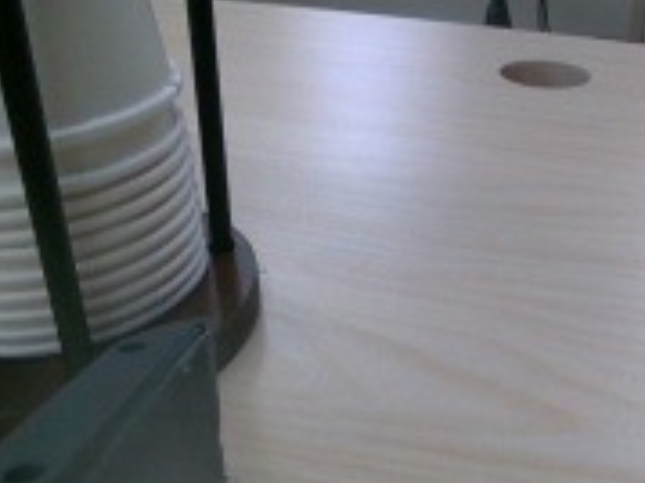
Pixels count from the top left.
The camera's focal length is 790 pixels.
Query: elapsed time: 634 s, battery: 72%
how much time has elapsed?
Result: 634 seconds have elapsed.
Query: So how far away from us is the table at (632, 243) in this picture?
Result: It's 256 mm away.
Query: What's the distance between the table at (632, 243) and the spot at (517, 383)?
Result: Estimated: 90 mm.
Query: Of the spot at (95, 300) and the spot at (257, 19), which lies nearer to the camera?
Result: I'd say the spot at (95, 300).
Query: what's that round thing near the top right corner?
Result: a hole in the tabletop
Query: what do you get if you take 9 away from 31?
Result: 31 minus 9 is 22.
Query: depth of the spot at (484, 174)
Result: 308 mm from the camera.
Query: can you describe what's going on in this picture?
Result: a stack of upside-down white cups sits in a holder with a dark round base and thin black rods, on a light wood-grain surface. there's a round hole in the surface further back, and a dark grey part pokes in at the lower left.
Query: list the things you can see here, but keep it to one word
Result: cups
